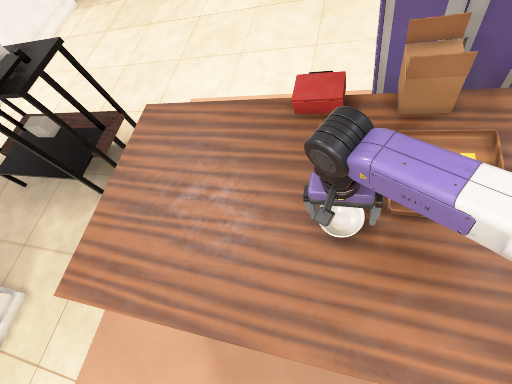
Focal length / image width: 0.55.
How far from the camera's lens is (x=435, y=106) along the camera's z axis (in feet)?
2.333

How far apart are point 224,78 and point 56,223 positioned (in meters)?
1.624

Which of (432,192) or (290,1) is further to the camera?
(290,1)

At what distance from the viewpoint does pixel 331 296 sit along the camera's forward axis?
602 mm

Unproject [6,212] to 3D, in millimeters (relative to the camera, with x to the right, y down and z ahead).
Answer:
(-1937, 159, 2233)

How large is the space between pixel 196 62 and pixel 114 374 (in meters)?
2.269

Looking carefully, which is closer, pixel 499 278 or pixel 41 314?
pixel 499 278

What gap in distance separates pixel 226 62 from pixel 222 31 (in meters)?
0.444

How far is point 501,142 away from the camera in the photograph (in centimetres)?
65.3

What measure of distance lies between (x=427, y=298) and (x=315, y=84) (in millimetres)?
592

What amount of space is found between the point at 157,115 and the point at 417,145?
0.919 meters

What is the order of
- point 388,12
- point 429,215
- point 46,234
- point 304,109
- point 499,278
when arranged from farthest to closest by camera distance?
point 46,234 > point 388,12 > point 304,109 > point 499,278 > point 429,215

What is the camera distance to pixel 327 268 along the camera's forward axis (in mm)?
630

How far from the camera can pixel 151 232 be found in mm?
804

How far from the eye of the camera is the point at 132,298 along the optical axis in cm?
72.6

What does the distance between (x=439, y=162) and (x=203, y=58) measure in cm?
250.8

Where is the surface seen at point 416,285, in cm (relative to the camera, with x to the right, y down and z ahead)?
(31.7, 18.5, 56.9)

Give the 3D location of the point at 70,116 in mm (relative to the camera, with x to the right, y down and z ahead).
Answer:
(-1425, -580, 2209)

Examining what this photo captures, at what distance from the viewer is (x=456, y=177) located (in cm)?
29.1

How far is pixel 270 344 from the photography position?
1.940ft

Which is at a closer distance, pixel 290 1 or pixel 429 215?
pixel 429 215

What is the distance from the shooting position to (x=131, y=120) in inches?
83.98

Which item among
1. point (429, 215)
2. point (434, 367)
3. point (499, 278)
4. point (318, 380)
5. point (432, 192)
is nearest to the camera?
point (432, 192)
